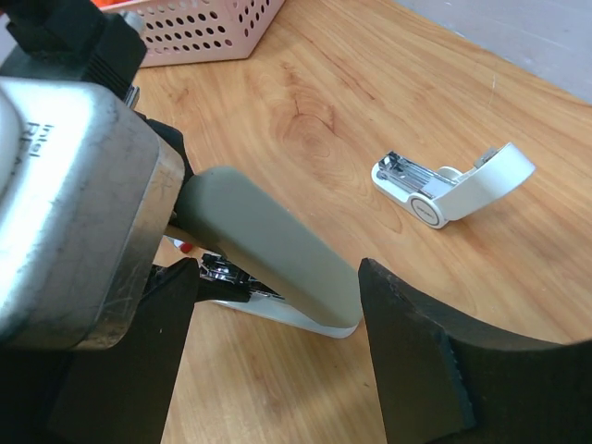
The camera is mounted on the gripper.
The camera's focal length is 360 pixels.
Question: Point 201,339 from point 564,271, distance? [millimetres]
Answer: The actual distance between point 201,339 and point 564,271 is close to 206 millimetres.

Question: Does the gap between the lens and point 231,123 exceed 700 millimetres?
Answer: no

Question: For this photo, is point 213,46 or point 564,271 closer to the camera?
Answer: In this photo, of point 213,46 and point 564,271, the one closer to the camera is point 564,271.

